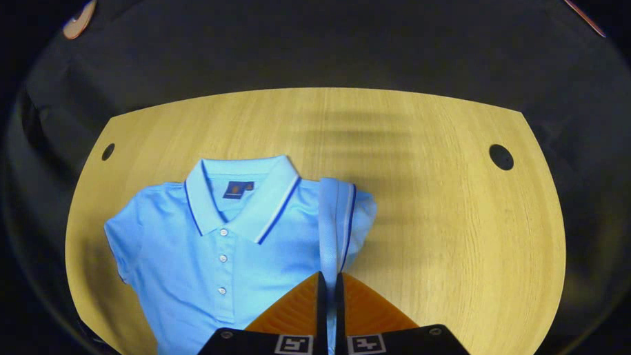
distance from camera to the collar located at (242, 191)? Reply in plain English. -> Approximately 28.8 cm.
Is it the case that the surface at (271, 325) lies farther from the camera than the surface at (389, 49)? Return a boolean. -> false
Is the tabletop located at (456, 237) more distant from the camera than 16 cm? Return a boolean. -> true
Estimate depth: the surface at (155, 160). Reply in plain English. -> Looks like 33.9 cm.
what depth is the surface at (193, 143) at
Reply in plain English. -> About 34.9 cm from the camera.
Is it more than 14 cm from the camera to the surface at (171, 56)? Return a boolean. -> true
